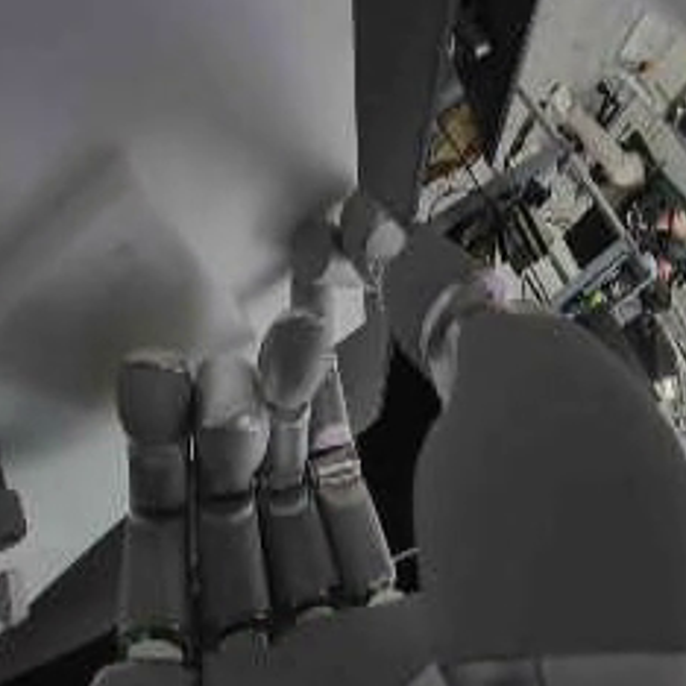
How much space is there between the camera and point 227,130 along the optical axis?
80 millimetres

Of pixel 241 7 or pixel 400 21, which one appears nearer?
pixel 241 7

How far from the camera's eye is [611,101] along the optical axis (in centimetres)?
216.5

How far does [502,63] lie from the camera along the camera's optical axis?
810mm

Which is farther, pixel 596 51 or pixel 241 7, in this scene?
pixel 596 51

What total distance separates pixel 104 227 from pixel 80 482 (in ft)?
0.335

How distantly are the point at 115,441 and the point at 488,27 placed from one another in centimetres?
103.9

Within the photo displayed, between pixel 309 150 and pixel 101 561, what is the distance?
0.273 meters

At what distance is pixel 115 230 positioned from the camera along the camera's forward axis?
0.075 m

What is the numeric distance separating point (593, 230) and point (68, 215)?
1492 mm

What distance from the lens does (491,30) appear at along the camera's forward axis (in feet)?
2.650

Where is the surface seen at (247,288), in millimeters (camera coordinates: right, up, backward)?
(-31, 14, -128)

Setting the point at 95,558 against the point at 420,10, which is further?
the point at 95,558

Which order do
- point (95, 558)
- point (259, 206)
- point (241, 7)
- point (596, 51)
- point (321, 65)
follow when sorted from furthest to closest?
point (596, 51) > point (95, 558) > point (259, 206) > point (321, 65) > point (241, 7)

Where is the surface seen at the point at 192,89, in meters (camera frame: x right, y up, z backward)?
(-0.030, 0.039, -0.068)

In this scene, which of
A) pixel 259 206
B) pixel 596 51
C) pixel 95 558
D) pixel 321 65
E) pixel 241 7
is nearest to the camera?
pixel 241 7

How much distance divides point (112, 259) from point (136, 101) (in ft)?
0.097

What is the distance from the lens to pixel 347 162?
11.5 cm

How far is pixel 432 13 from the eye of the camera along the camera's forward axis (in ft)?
0.293

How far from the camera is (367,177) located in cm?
13.5

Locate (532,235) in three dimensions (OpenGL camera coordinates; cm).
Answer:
(58.3, 27.7, -111.4)

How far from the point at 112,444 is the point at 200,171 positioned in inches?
3.66

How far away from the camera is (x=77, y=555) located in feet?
0.642
